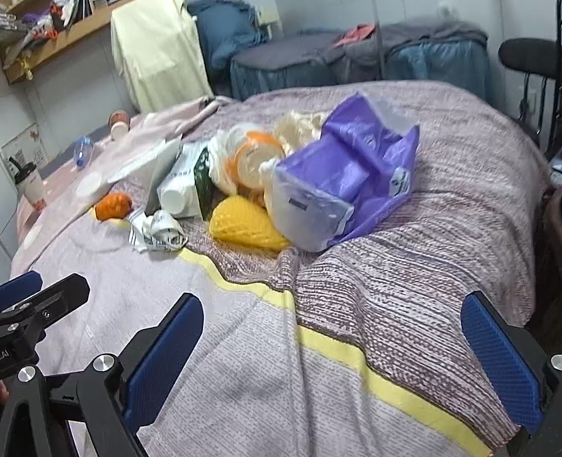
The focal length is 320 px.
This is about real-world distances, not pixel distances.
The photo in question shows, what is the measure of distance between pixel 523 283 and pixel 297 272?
0.182 m

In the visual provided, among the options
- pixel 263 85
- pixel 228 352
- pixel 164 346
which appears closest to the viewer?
pixel 164 346

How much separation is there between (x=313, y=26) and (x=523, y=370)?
263.8 centimetres

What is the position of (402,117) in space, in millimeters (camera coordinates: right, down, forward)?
(107, -100, 259)

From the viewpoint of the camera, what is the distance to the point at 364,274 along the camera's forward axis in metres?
0.200

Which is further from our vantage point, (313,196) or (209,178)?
(209,178)

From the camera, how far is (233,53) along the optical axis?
2.033 meters

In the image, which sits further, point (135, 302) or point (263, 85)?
point (263, 85)

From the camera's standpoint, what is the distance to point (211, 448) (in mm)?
133

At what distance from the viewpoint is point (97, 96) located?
5.966 ft

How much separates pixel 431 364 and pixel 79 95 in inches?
94.48

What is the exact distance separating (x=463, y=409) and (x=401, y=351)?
1.89 inches

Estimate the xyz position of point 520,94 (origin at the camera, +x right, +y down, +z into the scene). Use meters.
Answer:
(0.935, -0.531, 0.925)

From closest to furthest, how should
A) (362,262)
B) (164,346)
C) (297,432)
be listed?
(164,346) < (297,432) < (362,262)

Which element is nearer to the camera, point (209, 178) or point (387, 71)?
point (209, 178)

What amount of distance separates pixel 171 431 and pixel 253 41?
254.4 centimetres

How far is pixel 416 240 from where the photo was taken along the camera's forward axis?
206mm

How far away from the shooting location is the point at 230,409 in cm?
14.8

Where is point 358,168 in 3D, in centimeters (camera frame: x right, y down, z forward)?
(6.1, -4.7, 24.5)

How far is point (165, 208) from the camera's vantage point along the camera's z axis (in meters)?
0.309

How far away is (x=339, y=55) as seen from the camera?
855mm

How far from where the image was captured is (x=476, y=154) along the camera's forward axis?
0.259 metres

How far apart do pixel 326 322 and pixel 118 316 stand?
0.180 metres
